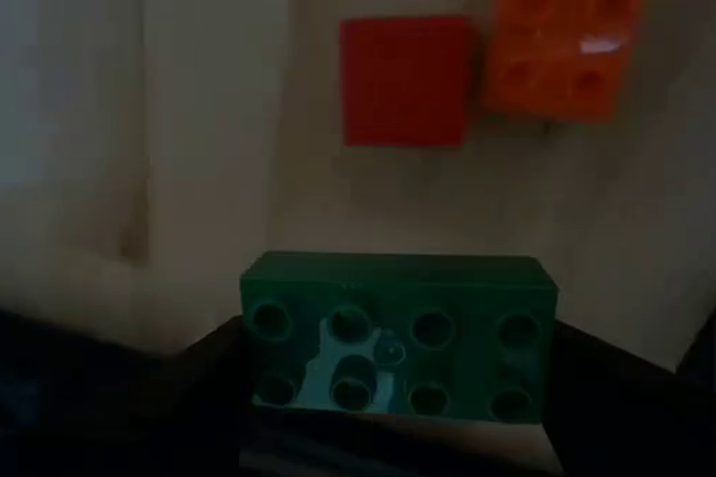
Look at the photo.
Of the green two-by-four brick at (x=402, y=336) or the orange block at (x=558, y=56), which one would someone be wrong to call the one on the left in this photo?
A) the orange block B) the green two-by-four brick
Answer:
A) the orange block
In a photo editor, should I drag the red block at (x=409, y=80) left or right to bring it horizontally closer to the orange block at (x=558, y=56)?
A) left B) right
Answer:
B) right
